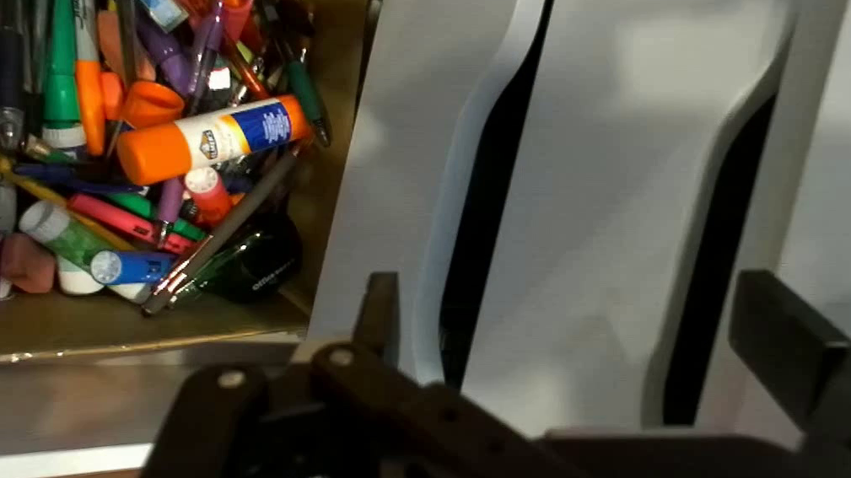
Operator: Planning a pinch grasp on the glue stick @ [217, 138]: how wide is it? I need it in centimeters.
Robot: ~2.7 cm
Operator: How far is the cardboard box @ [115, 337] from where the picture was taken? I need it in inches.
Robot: ~12.4 in
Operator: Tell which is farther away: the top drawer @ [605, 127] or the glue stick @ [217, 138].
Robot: The glue stick
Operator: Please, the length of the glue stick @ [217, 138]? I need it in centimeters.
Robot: ~10.3 cm
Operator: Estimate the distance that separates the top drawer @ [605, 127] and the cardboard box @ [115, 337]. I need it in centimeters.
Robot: ~26.1 cm
